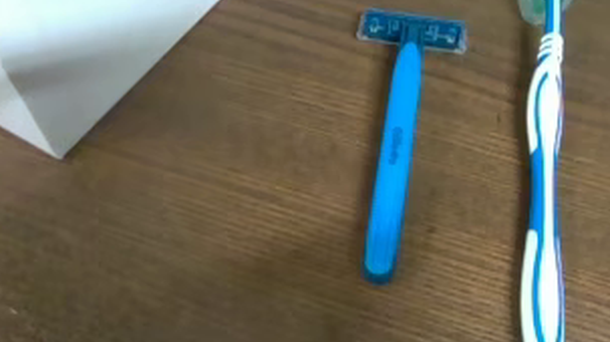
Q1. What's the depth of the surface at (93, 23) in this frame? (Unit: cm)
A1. 21.7

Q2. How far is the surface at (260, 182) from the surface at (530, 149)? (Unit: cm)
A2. 9.9

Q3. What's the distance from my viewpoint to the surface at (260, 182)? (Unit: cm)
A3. 23.1

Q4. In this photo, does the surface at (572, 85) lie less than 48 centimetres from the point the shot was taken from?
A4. yes

